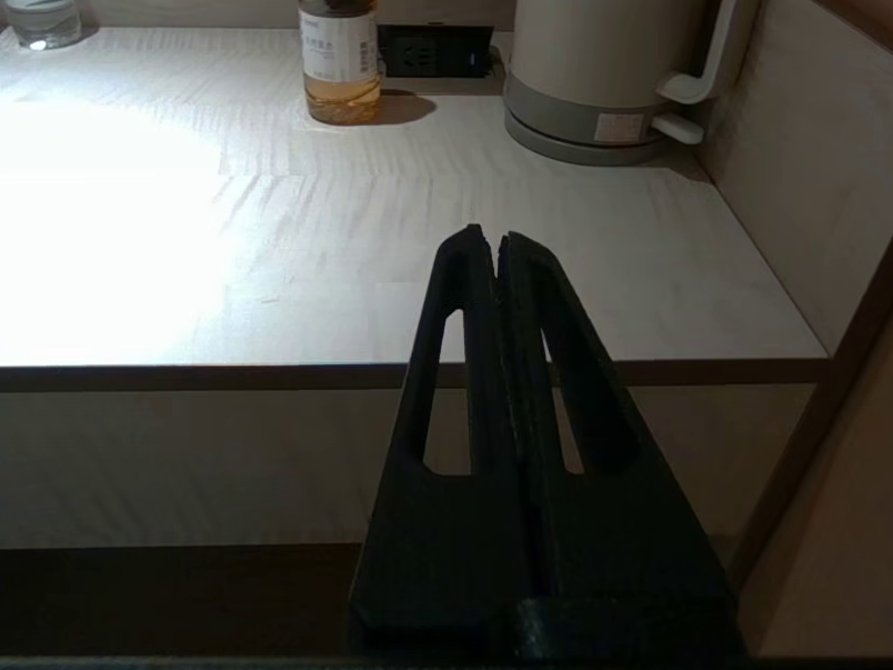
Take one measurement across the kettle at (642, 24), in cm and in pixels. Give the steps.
Actual size ≈ 16.8 cm
Edge pixels: (517, 7), (747, 39)
Size in pixels = √((747 − 517)² + (39 − 7)²) = 232 px
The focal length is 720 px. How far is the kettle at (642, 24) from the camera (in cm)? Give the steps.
Distance = focal length × actual size / size in pixels = 720 × 16.8 / 232 = 52.1 cm
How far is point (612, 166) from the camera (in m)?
0.56
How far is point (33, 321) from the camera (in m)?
0.40
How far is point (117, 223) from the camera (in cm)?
47.5
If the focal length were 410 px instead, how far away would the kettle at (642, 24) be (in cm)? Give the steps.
Distance = focal length × actual size / size in pixels = 410 × 16.8 / 232 = 29.7 cm
